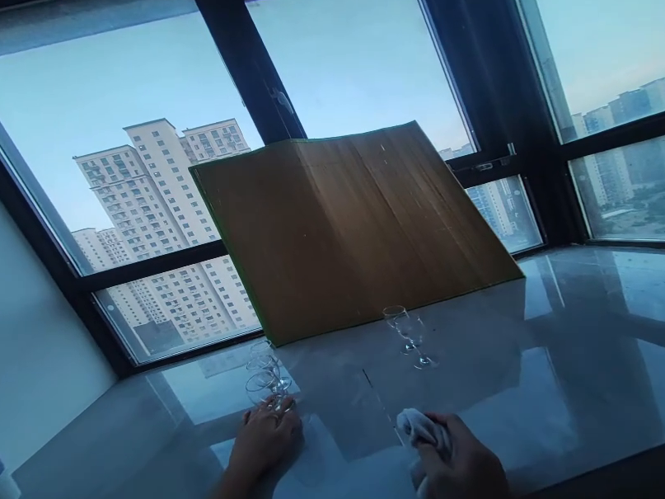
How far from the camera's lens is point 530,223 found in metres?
1.119

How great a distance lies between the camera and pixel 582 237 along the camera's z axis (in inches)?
41.75

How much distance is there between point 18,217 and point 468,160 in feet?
5.233

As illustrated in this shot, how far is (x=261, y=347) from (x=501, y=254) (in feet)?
2.873

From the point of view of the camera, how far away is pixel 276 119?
82.9 centimetres

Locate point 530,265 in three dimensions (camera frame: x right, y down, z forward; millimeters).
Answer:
(853, 93, 1185)

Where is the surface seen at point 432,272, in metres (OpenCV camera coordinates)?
(0.309, 0.097, 0.836)

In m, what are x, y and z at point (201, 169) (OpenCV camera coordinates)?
(-0.439, -0.353, 0.821)

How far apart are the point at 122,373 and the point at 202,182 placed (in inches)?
38.15

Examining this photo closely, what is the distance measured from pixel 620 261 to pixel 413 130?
1.005 metres

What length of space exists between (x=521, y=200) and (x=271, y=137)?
102.8cm

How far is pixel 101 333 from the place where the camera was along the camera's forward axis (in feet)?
2.887

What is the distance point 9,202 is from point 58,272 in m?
0.331

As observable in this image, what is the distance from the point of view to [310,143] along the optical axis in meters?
0.855

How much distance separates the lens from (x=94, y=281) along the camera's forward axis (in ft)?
2.790

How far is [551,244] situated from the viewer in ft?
3.693

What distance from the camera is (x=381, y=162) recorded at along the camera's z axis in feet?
2.998

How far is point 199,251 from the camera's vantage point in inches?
33.62
